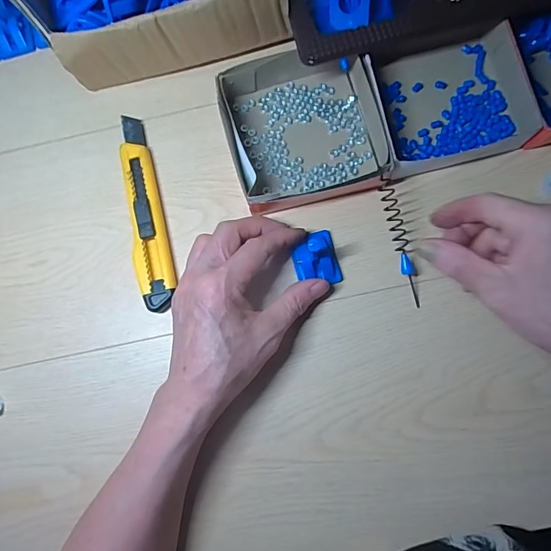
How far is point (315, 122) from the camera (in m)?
0.334
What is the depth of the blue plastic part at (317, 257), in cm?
34.3
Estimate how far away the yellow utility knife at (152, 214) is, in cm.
36.2
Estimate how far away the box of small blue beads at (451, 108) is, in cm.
35.0
